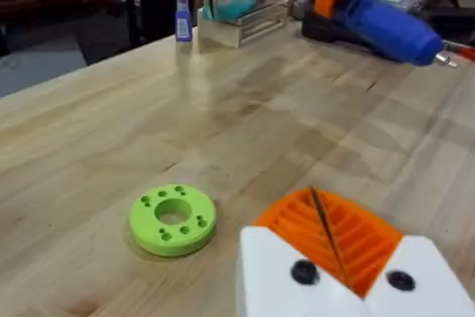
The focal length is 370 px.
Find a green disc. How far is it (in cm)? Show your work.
Position in the image: (172, 212)
Endpoints: (129, 220), (215, 220)
Size in the image = 215 - 129 = 86 px
Real size ≈ 8.6 cm
Distance = focal length × real size / size in the image = 370 × 8.6 / 86 = 37.0 cm
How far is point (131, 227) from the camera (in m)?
0.362
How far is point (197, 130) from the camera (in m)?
0.526
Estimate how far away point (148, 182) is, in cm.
44.0
